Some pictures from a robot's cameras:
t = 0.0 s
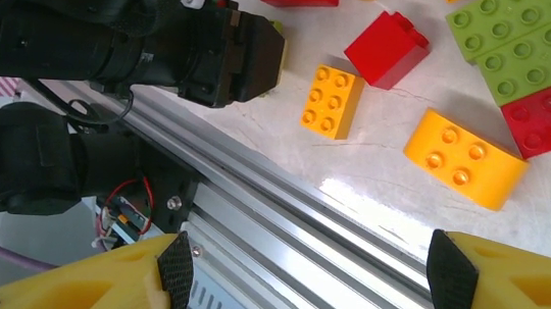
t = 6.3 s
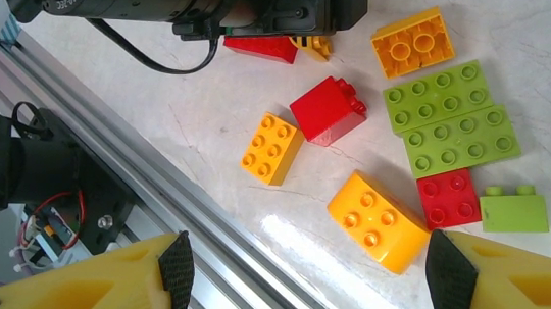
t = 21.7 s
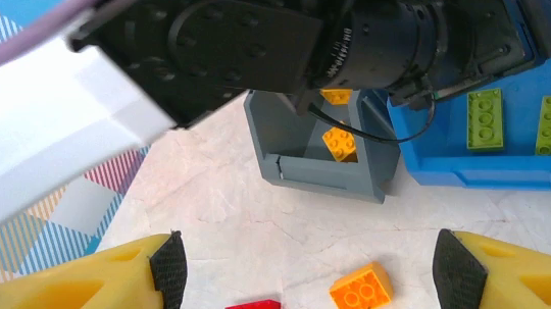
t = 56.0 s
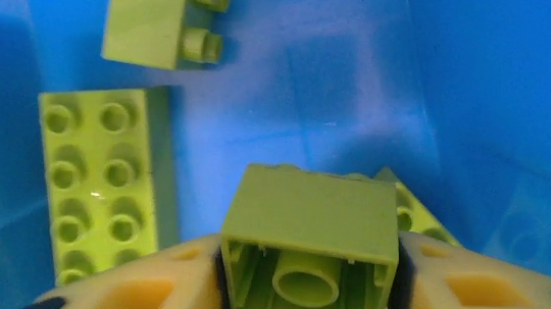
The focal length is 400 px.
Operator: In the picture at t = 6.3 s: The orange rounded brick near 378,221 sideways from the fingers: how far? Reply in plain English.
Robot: It's 4.3 centimetres right.
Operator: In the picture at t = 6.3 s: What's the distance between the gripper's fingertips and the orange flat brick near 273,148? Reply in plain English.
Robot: Distance is 21.0 centimetres.
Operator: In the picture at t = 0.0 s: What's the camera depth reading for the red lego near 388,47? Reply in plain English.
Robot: The camera is 25.0 centimetres from the red lego near 388,47.
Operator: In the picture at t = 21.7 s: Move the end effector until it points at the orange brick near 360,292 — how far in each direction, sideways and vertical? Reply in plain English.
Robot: Just 4.9 centimetres right and 23.3 centimetres down.
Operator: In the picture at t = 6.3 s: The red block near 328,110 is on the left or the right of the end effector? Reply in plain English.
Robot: Right, that's it.
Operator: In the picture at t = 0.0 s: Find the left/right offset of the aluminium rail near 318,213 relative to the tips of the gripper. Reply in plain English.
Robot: It's 0.9 centimetres right.
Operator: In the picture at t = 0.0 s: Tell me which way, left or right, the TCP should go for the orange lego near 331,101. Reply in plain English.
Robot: Confirmed: right.
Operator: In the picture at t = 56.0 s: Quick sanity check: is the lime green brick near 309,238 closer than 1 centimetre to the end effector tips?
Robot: No.
